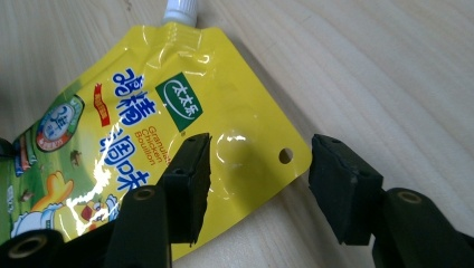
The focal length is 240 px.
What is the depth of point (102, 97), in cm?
16.0
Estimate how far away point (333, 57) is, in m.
0.136
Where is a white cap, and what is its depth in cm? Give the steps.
Location: (180, 12)
Edge pixels: (165, 11), (195, 13)
Span in the image = sqrt((195 - 165)**2 + (13 - 11)**2) = 30 px
True span ~ 1.9 cm
Distance from the camera = focal length * true span / span in the image = 240 * 1.9 / 30 = 15.2 cm
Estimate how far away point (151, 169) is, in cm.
13.8
